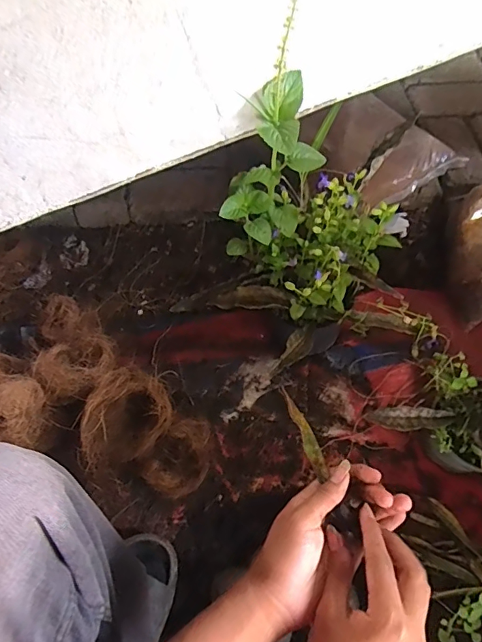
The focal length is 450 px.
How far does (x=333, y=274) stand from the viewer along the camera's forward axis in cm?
58.9

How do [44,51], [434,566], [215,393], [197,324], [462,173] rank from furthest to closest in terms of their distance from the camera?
[462,173] → [197,324] → [215,393] → [434,566] → [44,51]

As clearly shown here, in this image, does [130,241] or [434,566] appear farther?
[130,241]

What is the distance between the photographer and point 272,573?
0.325 metres

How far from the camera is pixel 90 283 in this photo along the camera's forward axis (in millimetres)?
887

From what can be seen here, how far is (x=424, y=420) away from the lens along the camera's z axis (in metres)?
0.613

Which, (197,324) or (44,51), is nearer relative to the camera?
(44,51)

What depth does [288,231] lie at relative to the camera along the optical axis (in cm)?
63.5

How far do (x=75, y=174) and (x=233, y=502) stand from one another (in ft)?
1.650

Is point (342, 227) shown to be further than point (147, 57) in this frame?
Yes

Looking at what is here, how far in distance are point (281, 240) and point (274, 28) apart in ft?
0.841

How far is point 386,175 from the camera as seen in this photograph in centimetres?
87.5

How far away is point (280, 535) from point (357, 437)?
40.9cm

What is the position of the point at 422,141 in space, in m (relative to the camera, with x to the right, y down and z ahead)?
(0.366, -0.362, 0.943)

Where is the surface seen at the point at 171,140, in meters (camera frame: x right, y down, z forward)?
(-0.085, -0.218, 0.555)

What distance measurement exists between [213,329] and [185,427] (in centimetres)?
24.4

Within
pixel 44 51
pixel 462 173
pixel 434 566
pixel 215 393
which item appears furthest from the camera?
pixel 462 173

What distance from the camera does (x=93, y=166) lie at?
56.2 centimetres

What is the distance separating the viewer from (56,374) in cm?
61.9

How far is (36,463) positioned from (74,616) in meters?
0.108

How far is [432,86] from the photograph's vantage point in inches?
43.56

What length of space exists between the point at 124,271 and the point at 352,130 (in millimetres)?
530

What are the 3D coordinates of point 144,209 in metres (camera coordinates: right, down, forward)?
(-0.196, -0.225, 0.922)
